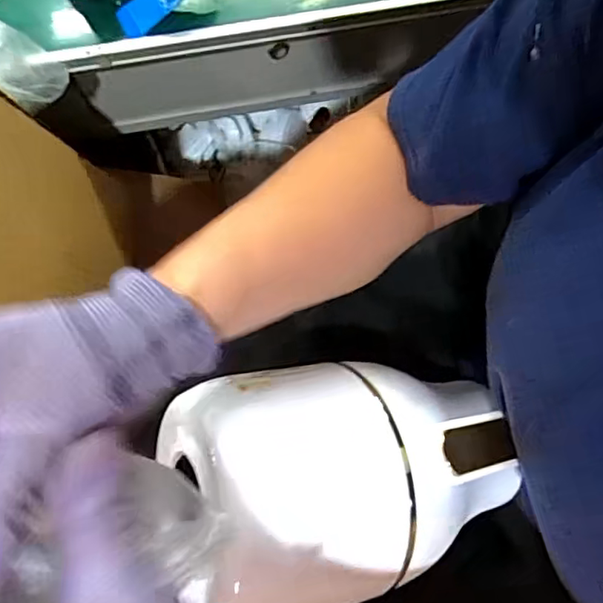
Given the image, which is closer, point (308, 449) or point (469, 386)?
point (308, 449)

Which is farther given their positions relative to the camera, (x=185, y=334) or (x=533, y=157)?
(x=533, y=157)

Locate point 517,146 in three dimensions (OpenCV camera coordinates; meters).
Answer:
(0.112, -0.081, 0.292)

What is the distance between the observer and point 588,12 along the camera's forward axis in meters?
0.228

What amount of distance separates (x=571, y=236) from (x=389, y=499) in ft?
0.586

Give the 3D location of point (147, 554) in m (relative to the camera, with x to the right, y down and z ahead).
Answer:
(-0.063, 0.103, 0.243)

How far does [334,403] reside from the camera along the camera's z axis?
1.121 ft

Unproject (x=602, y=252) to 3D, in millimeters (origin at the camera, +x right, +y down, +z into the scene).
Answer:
(124, -21, 236)

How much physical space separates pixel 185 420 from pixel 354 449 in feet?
0.323

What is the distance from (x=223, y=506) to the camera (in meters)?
0.275

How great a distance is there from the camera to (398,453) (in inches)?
13.61

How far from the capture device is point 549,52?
0.823 feet

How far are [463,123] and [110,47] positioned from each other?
296 mm

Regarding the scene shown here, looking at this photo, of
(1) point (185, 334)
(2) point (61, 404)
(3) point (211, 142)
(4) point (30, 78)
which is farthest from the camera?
(3) point (211, 142)

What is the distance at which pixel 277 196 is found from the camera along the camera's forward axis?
1.019ft

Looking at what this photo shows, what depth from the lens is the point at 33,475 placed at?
0.203 metres

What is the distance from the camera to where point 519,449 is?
0.925 feet

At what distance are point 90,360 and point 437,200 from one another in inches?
8.65

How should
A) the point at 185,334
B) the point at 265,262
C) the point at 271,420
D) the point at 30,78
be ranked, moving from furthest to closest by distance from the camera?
the point at 30,78, the point at 271,420, the point at 265,262, the point at 185,334

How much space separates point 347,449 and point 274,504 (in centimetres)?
5.9

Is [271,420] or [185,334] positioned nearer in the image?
[185,334]

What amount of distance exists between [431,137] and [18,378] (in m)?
0.241

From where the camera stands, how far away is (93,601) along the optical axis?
0.646 ft
